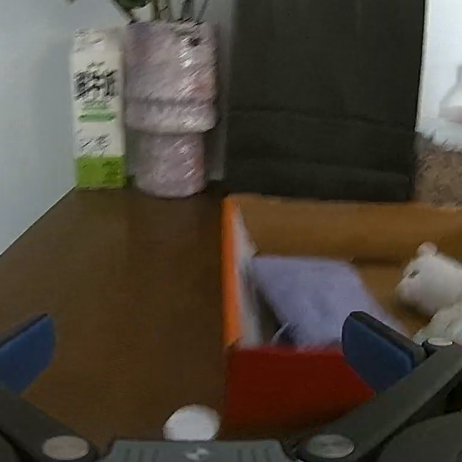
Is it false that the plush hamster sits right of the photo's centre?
No
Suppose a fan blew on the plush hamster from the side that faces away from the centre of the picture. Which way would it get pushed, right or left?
Left
